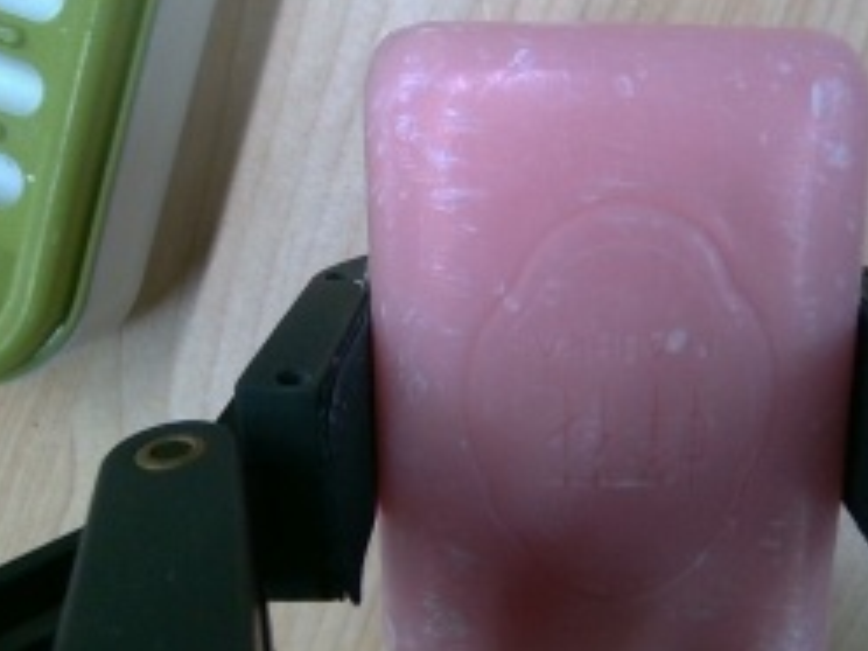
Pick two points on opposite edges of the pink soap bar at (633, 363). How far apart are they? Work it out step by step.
Real size ≈ 4.5 cm
Opposite edges: (376, 363), (848, 363)
Apparent size = 848 − 376 = 472 px
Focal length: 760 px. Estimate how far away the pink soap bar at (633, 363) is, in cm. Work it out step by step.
Distance from the camera = focal length × real size / apparent size = 760 × 4.5 / 472 = 7.2 cm
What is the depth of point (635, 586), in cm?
7.4
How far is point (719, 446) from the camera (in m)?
0.070
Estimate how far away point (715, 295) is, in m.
0.068
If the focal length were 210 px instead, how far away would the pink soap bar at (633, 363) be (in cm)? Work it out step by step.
Distance from the camera = focal length × real size / apparent size = 210 × 4.5 / 472 = 2.0 cm
